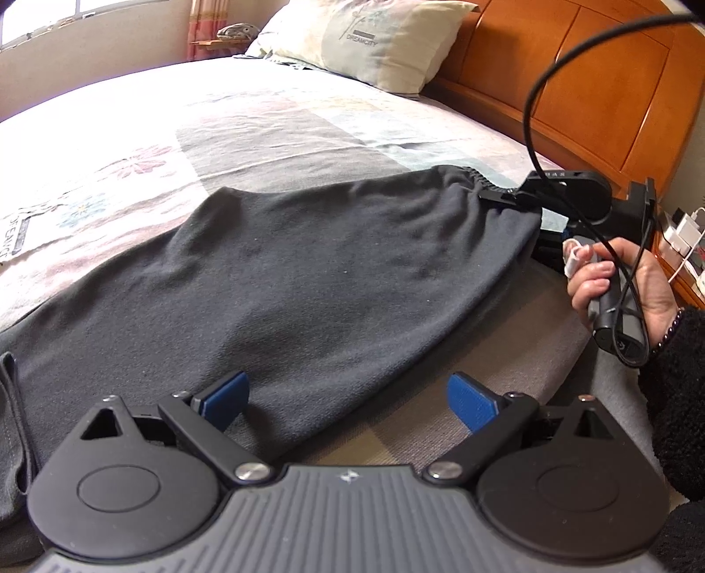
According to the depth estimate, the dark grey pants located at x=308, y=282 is 9 in from the camera.
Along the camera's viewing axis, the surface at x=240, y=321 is 7 in out.
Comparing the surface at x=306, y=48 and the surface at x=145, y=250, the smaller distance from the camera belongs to the surface at x=145, y=250.
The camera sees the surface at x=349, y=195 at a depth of 12 in.
